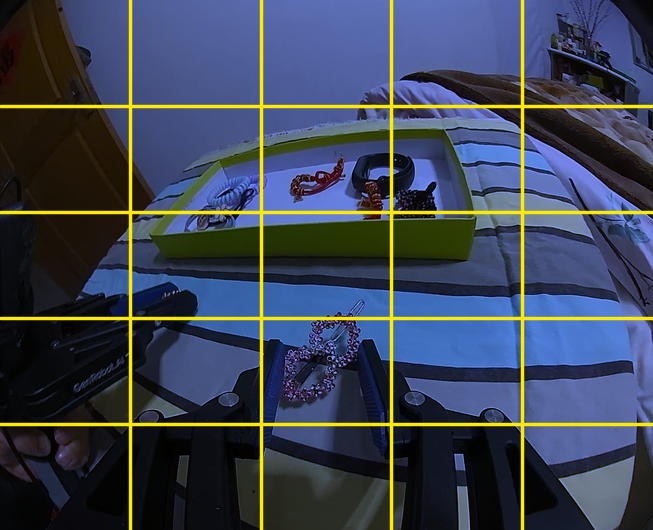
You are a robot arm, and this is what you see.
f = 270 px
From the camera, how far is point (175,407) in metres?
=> 0.135 m.
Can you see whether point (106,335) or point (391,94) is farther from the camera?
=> That's point (391,94).
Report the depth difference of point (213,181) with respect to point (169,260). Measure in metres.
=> Roughly 0.068 m farther from the camera.
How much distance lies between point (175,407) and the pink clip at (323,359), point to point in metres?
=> Roughly 0.105 m in a straight line.
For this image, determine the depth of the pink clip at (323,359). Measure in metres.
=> The depth is 0.125 m.
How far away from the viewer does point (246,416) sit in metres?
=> Looks like 0.068 m.
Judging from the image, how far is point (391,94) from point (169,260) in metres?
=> Somewhere around 0.584 m.
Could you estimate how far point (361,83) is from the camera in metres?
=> About 1.107 m from the camera.
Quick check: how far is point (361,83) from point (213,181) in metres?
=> The distance is about 1.164 m.
